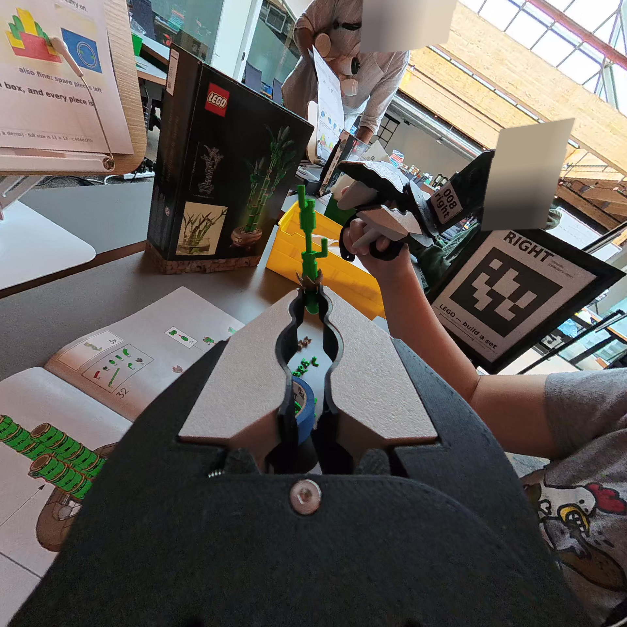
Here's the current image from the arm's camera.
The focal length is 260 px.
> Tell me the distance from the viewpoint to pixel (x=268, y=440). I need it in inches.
3 in
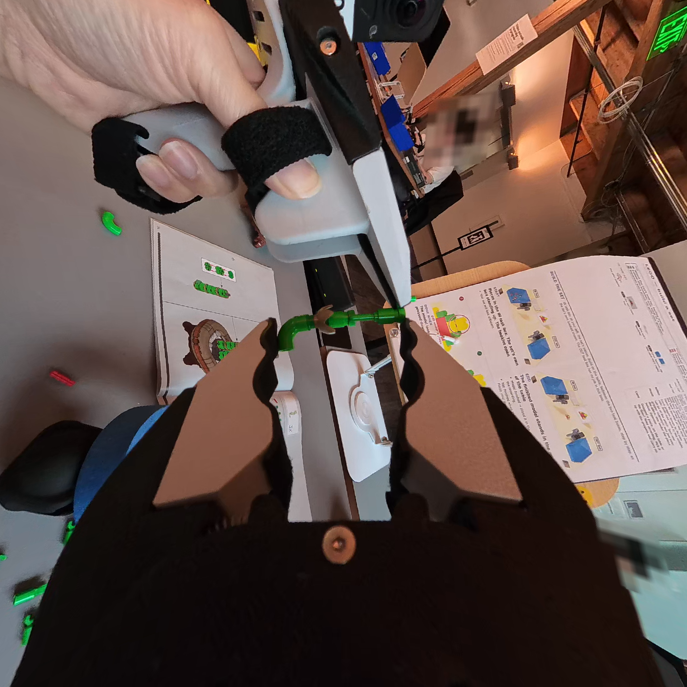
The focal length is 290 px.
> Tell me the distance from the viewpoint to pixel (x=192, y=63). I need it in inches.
4 in
